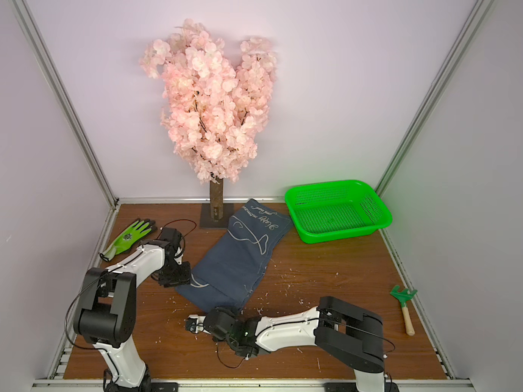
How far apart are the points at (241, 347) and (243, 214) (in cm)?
61.6
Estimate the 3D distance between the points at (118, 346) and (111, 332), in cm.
4.5
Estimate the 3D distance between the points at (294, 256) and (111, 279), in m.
0.701
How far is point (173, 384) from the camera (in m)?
0.771
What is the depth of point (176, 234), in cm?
82.9
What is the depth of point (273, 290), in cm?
95.9
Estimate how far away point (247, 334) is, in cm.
65.1
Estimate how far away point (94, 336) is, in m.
0.498
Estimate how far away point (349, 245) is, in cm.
108.4
